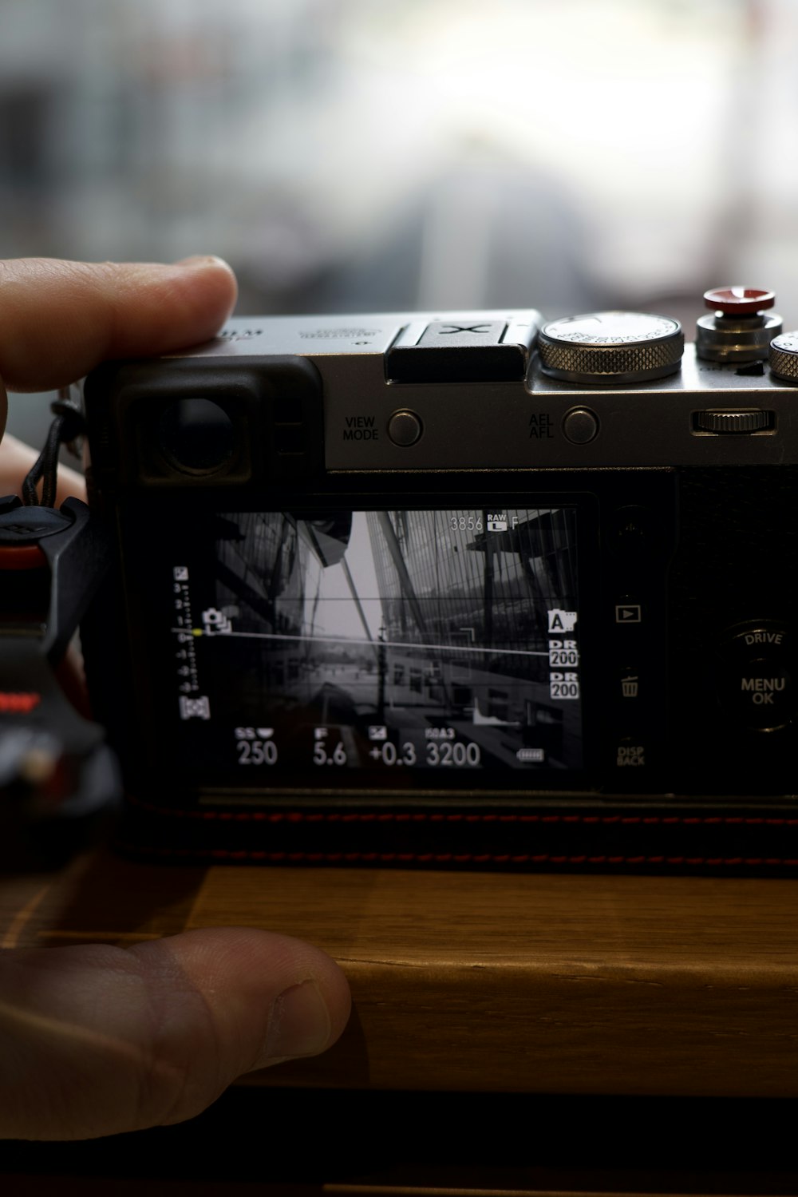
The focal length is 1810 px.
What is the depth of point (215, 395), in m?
0.273
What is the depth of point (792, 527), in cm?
27.0
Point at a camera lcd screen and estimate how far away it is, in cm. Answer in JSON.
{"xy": [377, 645], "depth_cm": 28.1}
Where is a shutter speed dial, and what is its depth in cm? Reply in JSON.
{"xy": [611, 347], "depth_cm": 26.9}
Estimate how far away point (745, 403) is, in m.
0.265
